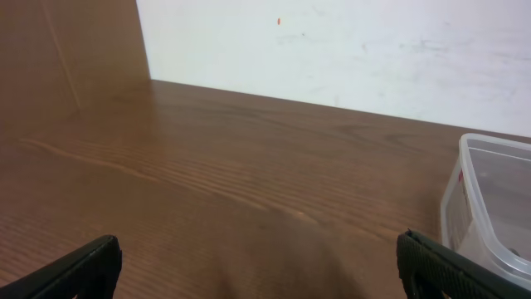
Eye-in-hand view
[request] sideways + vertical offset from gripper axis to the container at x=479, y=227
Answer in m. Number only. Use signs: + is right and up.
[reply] 0.168, -0.075
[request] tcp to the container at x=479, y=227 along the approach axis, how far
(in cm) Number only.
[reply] 9.2
